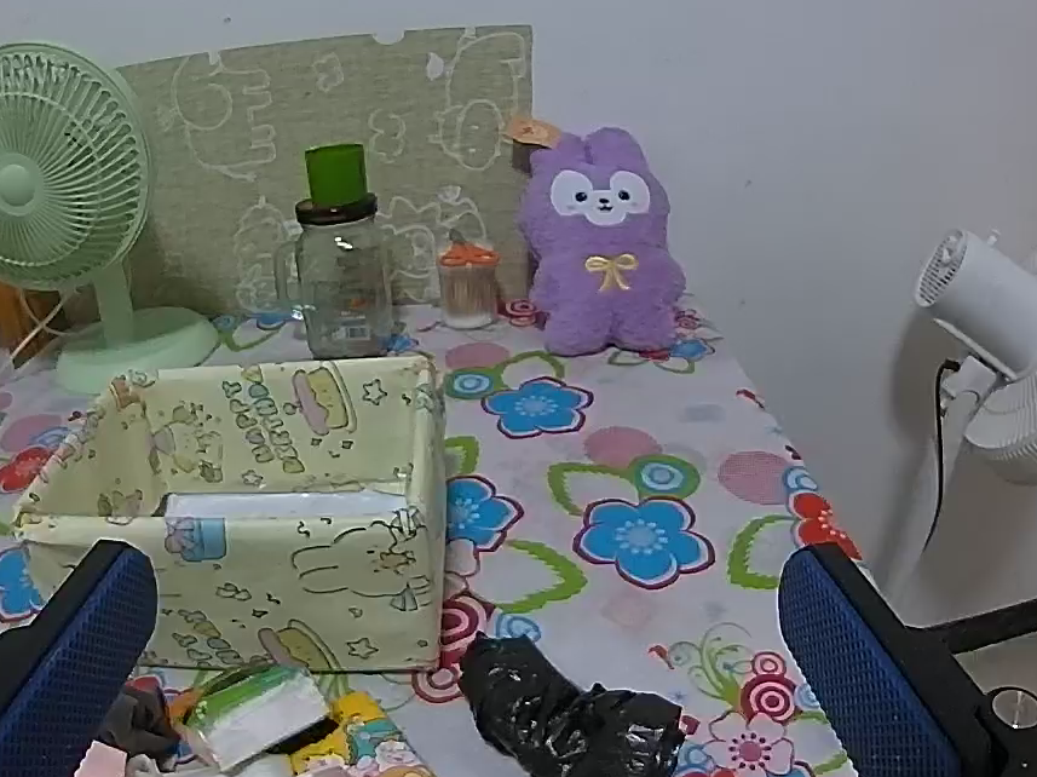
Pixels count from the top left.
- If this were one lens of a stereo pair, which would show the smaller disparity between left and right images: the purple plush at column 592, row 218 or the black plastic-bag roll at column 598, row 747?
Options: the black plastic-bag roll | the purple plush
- the purple plush
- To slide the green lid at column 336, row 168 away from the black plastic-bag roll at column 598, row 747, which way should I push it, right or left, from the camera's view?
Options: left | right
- left
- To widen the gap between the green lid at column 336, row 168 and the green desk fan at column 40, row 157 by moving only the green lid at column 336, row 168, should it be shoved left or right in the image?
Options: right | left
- right
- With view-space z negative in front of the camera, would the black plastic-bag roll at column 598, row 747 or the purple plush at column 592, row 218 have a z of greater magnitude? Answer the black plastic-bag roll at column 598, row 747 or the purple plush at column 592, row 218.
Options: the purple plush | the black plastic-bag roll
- the purple plush
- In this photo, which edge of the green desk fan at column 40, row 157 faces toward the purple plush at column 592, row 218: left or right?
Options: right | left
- right
